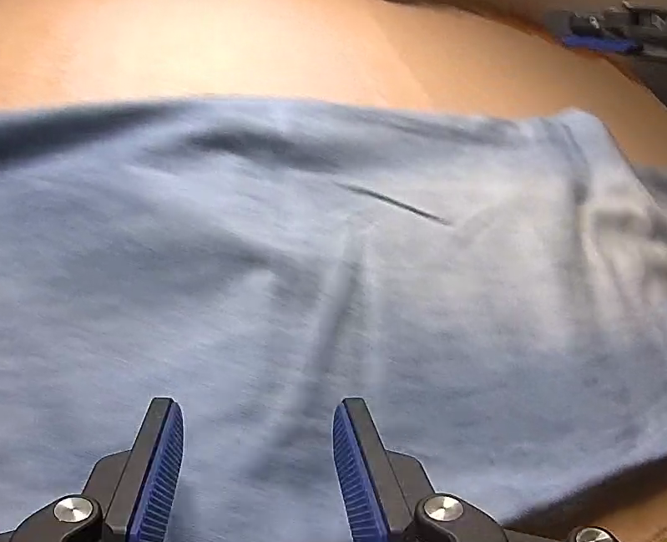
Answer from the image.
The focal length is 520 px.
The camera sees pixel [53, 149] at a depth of 7.2in.
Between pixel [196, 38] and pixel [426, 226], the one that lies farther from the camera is pixel [196, 38].
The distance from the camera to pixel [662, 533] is 7.5in.
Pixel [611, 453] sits 7.1in from the camera.
